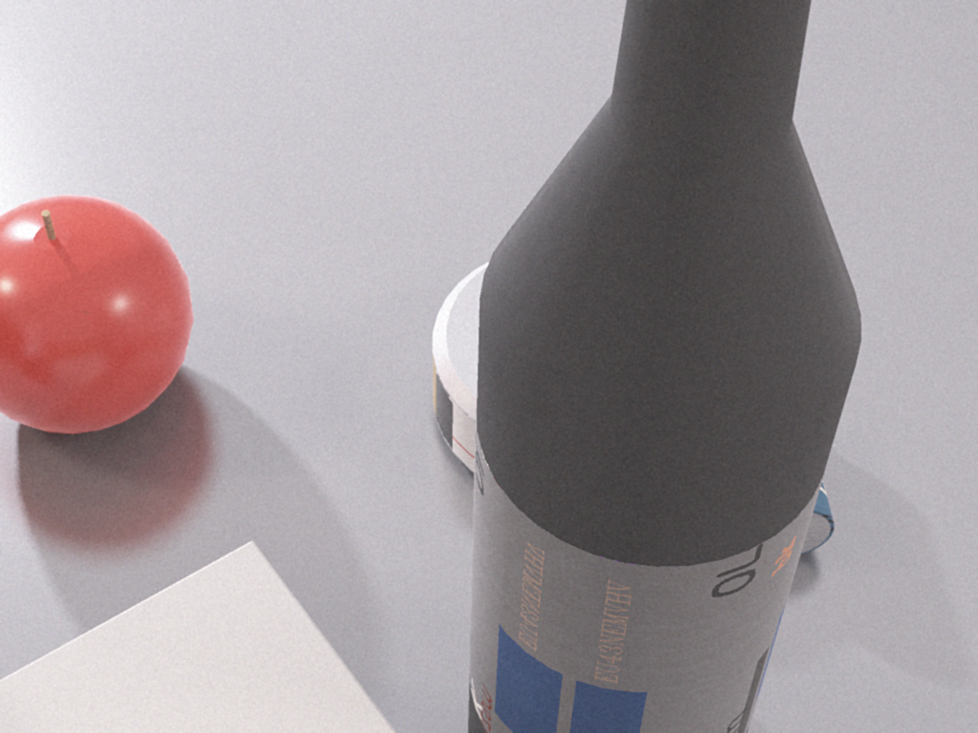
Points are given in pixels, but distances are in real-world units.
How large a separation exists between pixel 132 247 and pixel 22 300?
3.7cm

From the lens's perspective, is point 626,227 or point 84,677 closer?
point 626,227

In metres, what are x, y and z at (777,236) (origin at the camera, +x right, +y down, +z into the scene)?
(0.051, -0.023, 0.301)

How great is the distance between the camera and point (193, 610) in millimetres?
433

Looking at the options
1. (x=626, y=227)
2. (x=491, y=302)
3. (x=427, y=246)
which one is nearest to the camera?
(x=626, y=227)

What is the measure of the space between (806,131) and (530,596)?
329mm

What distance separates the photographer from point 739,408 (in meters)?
0.31

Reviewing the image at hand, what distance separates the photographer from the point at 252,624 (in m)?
0.43

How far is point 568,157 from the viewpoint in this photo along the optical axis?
1.035 feet

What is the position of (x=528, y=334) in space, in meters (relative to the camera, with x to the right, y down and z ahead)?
(0.007, -0.006, 0.321)

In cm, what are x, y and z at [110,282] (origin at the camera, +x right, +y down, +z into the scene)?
(-11.2, -2.5, 50.5)

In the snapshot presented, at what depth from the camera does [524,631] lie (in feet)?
1.26

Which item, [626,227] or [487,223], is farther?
[487,223]

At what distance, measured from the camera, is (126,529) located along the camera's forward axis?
1.726 ft

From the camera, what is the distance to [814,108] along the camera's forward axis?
656 millimetres

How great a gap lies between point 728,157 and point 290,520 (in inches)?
10.83

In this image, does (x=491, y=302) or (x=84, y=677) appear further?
(x=84, y=677)

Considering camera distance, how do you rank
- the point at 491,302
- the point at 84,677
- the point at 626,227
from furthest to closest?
the point at 84,677 > the point at 491,302 > the point at 626,227

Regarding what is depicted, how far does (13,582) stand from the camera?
513 mm

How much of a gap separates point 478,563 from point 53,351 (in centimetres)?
17.2

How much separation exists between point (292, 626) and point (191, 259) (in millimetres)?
204

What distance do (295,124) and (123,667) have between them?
10.90 inches

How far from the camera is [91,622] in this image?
0.51 metres
